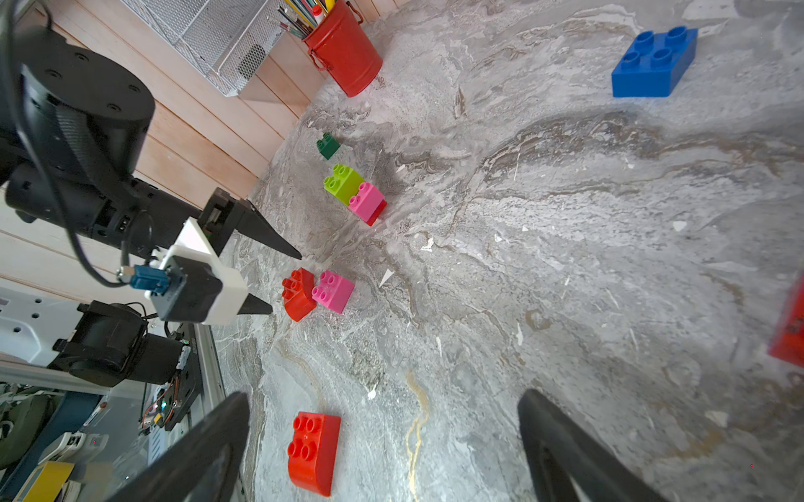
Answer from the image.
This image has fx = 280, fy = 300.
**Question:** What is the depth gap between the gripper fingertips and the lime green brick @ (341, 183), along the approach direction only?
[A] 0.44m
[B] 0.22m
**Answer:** [B] 0.22m

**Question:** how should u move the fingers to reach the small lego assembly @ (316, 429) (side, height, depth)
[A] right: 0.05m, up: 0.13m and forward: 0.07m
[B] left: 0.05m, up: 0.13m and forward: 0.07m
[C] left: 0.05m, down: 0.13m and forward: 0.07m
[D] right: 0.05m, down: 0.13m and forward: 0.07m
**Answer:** [C] left: 0.05m, down: 0.13m and forward: 0.07m

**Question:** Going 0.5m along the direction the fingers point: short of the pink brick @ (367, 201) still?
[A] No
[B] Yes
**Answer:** [A] No

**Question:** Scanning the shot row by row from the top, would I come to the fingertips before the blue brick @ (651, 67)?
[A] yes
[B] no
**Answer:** [B] no

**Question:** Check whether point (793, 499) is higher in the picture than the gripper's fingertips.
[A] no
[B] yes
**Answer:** [A] no

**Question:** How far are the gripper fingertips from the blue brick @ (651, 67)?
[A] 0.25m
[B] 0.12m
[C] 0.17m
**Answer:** [A] 0.25m

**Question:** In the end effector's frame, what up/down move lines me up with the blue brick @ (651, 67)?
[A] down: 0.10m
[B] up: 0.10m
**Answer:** [B] up: 0.10m

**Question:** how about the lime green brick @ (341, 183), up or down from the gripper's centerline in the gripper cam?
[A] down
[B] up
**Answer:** [B] up

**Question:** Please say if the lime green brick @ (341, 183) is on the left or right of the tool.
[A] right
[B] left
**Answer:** [B] left

